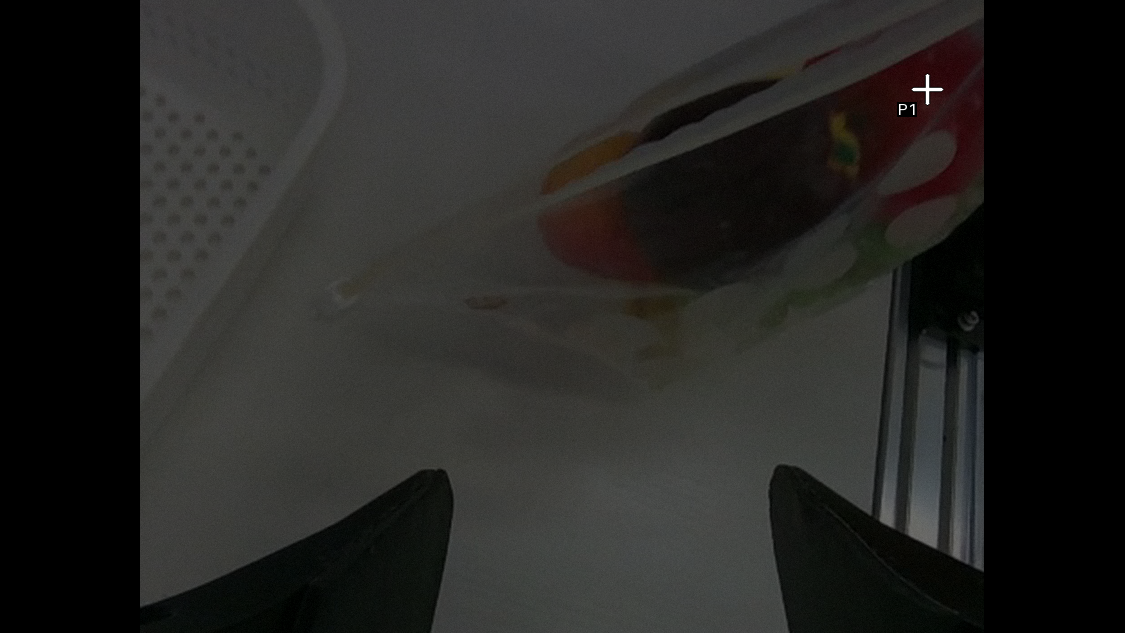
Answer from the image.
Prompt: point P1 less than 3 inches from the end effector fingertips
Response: No

